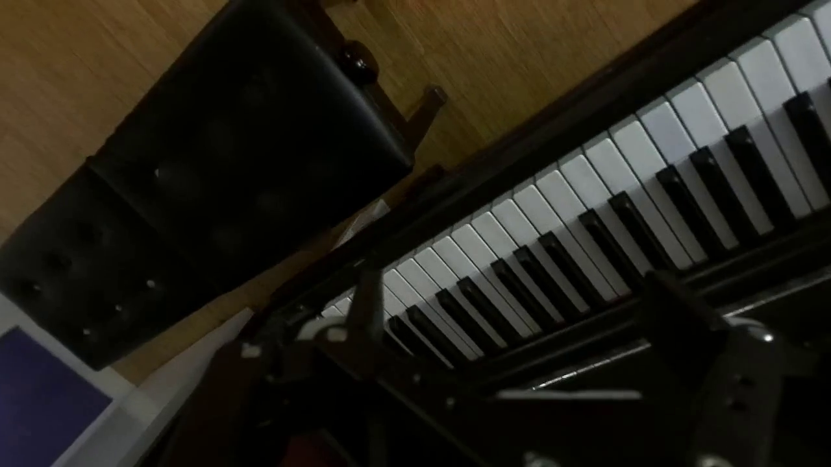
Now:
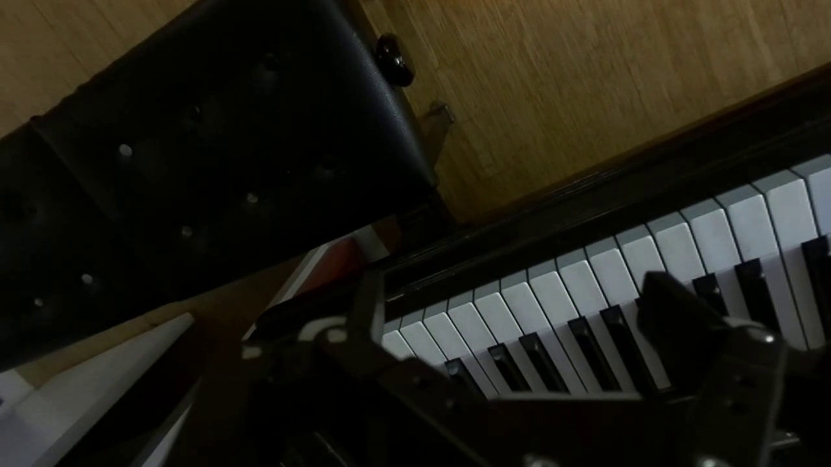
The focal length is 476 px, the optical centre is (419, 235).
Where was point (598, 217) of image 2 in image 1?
[497, 174]
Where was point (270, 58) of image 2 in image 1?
[255, 79]
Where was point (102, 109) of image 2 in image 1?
[136, 143]
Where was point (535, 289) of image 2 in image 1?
[458, 239]
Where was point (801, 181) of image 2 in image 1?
[638, 122]
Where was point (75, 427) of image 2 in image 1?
[166, 410]
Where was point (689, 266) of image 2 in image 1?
[571, 204]
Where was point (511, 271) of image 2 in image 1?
[441, 228]
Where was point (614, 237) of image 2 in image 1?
[512, 189]
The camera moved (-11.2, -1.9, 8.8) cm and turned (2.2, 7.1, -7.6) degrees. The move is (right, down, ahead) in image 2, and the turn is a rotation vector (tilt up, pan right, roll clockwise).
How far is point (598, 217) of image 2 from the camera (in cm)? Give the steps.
Same point in image 1: (497, 174)
Lens distortion: small
Without the rotation = (497, 174) rotated by (-2.2, -7.1, 7.6) degrees = (443, 200)
Disparity in x = 443 - 598 = -155 px
Pixels from centre = 443 - 419 = 24 px
Depth = (focal length · move right - pixels from centre · move ahead) / disparity = (476 · (-11.2) - 24 · 8.8) / (-155) = (-5331.2 - 211.2) / (-155) = -5542.4 / (-155) = 35.8 cm
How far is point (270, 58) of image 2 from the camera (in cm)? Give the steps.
Same point in image 1: (255, 79)
Lens distortion: small
Without the rotation = (255, 79) rotated by (-2.2, -7.1, 7.6) degrees = (211, 67)
Disparity in x = 211 - 270 = -59 px
Pixels from centre = 211 - 419 = -208 px
Depth = (focal length · move right - pixels from centre · move ahead) / disparity = (476 · (-11.2) - (-208) · 8.8) / (-59) = (-5331.2 - (-1830.4)) / (-59) = -3500.8 / (-59) = 59.3 cm
